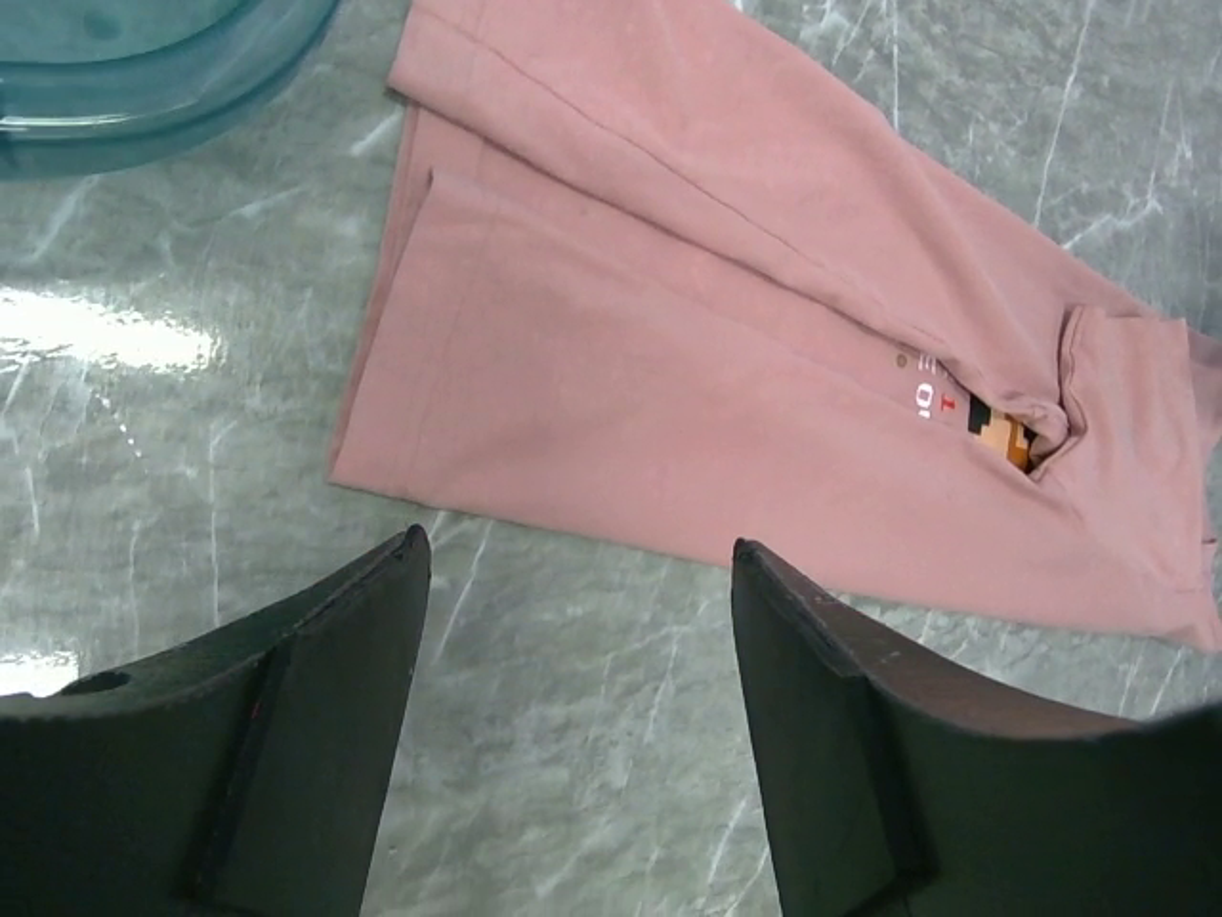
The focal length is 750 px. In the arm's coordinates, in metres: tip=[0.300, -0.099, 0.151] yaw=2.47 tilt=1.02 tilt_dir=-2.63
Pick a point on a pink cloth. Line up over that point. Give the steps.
Pink cloth: at (669, 272)
Spot straight below the gripper: (394, 519)
Error right in the picture ≈ 0.112 m
Error up in the picture ≈ 0.103 m
Picture right, in the arm's axes = (cos(yaw), sin(yaw)) = (cos(2.47), sin(2.47)) = (-0.783, 0.622)
Picture up, in the arm's axes = (-sin(yaw), cos(yaw)) = (-0.622, -0.783)
Move = error right * picture right + error up * picture up = 0.112 * (-0.783, 0.622) + 0.103 * (-0.622, -0.783) = (-0.152, -0.011) m
Goal = tip + move = (0.300, -0.099) + (-0.152, -0.011) = (0.148, -0.110) m
Length of the move = sqrt((-0.152)^2 + (-0.011)^2) = 0.152 m
Lined up to begin with (within 0.02 m)? 0.152 >= 0.02, so no
